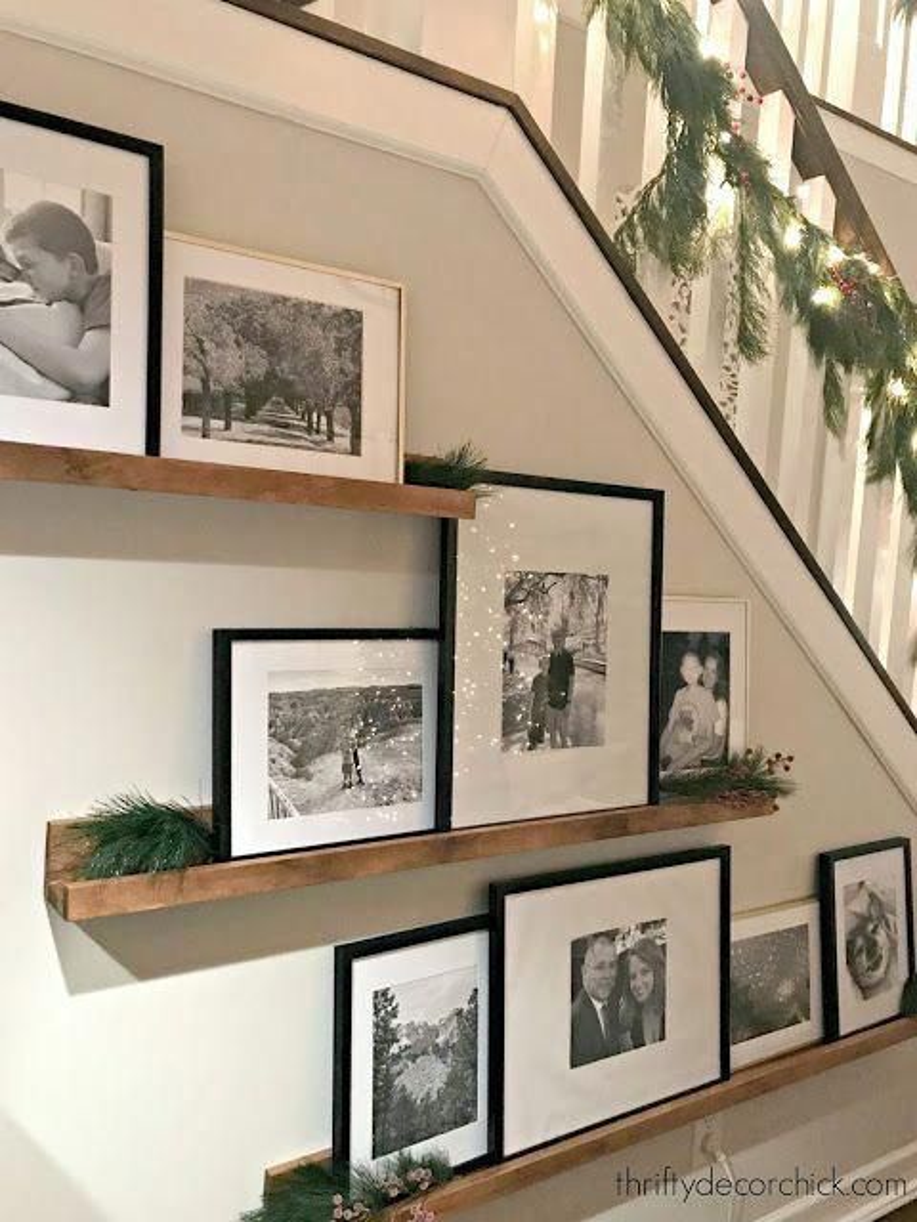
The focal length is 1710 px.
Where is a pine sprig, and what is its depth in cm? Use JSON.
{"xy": [350, 1190], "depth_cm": 248.9}
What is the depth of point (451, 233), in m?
2.630
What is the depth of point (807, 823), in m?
3.255
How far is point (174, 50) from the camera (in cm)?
232.5
